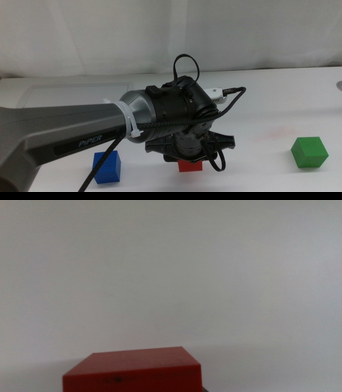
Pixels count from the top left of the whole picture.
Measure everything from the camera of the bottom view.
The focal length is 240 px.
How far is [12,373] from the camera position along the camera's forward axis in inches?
6.77

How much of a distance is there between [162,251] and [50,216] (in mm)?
77

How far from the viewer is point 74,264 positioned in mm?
163

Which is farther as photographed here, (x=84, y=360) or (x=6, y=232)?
(x=6, y=232)

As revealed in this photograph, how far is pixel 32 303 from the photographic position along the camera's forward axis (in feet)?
0.544

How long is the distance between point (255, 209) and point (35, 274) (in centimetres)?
15.2

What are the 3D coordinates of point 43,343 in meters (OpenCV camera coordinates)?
(-0.091, 0.032, 0.169)

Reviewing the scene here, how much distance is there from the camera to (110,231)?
16.0cm

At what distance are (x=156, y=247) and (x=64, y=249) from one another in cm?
6.1

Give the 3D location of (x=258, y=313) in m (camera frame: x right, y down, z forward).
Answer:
(0.058, 0.011, 0.164)

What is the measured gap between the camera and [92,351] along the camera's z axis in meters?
0.169

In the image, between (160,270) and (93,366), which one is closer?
(93,366)

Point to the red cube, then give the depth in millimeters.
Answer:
(134,370), 104 millimeters

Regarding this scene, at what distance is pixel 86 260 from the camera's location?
16.2 centimetres

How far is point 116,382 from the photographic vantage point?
0.327ft

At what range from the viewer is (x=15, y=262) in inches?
6.43

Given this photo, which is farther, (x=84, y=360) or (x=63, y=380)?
(x=84, y=360)

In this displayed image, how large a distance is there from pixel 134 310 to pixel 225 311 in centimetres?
6.2
